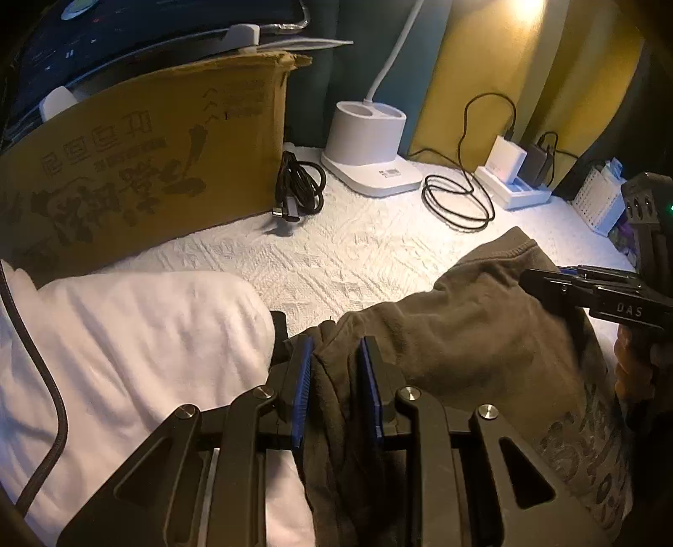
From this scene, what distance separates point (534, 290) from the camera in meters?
0.156

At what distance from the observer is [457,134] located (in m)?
0.287

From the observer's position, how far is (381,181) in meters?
0.248

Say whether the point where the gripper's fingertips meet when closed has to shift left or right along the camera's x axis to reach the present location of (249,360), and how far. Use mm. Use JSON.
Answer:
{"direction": "left", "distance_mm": 37}

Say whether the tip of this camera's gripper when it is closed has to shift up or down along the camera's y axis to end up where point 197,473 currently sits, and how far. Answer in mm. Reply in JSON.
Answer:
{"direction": "down", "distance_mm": 21}

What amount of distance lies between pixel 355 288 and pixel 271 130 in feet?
0.406

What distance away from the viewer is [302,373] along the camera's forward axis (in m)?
0.089

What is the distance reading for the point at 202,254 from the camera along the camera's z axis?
0.559ft

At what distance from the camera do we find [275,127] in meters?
0.152

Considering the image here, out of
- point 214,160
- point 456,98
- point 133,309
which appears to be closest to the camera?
point 133,309

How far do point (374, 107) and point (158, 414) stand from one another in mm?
318

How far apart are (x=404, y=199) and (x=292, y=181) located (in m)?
0.118

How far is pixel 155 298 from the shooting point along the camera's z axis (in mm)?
106

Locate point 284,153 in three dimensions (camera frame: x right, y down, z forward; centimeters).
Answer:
(-4.8, -11.9, 22.2)

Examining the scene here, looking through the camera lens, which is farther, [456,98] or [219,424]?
[456,98]

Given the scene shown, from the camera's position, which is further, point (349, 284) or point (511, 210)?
point (511, 210)

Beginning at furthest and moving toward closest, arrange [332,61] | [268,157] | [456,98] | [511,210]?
1. [511,210]
2. [456,98]
3. [332,61]
4. [268,157]

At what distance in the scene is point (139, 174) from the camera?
12.0 centimetres

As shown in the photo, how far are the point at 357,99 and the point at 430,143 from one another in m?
0.129

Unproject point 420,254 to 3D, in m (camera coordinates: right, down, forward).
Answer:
(0.070, -0.020, 0.207)

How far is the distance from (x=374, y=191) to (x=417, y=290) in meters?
0.114

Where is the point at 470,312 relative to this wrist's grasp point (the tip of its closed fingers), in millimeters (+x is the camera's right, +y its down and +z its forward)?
(85, -13, 16)

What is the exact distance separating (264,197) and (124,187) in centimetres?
11.0

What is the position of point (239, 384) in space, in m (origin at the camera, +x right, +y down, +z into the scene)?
(-0.041, 0.045, 0.098)

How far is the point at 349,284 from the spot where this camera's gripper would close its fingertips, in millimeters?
56

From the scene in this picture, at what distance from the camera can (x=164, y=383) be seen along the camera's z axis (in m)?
0.087

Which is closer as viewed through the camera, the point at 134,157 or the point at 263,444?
the point at 263,444
